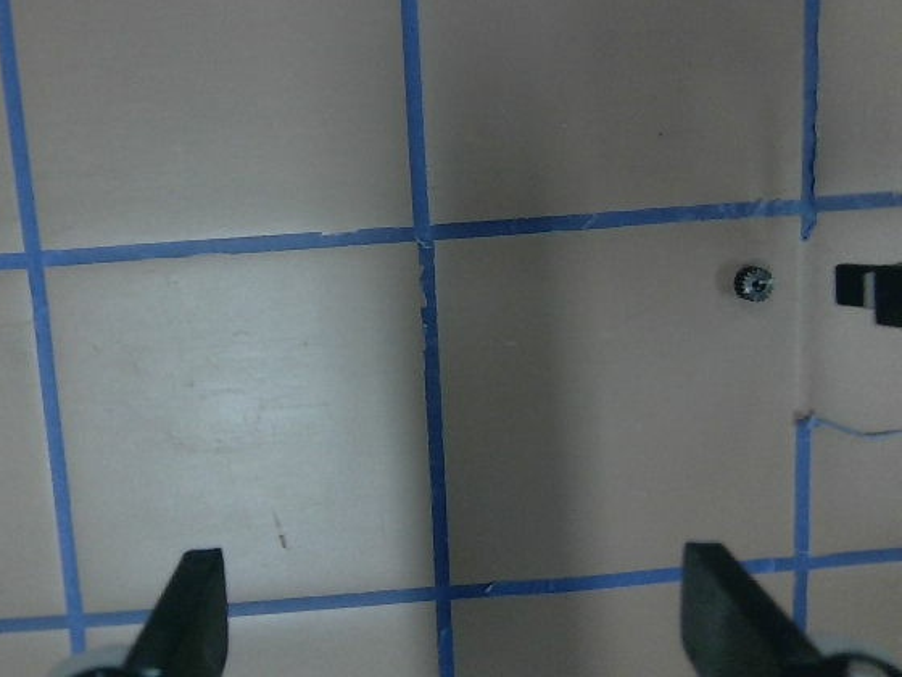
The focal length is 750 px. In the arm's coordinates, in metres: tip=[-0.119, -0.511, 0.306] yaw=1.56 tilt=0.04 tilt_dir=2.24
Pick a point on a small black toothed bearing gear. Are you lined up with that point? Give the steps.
Small black toothed bearing gear: pixel (753, 281)
Going straight down, the gripper lands at: (398, 340)
Error right in the picture: about 0.223 m
Error up in the picture: about 0.033 m
Picture right, in the arm's axes = (cos(yaw), sin(yaw)) = (cos(1.56), sin(1.56)) = (0.011, 1.000)
Picture up, in the arm's axes = (-sin(yaw), cos(yaw)) = (-1.000, 0.011)
Move = error right * picture right + error up * picture up = 0.223 * (0.011, 1.000) + 0.033 * (-1.000, 0.011) = (-0.031, 0.223) m
Goal = tip + move = (-0.119, -0.511) + (-0.031, 0.223) = (-0.150, -0.288) m
Length of the move = sqrt((-0.031)^2 + 0.223^2) = 0.225 m
Lined up (within 0.02 m)? 0.225 >= 0.02, so no
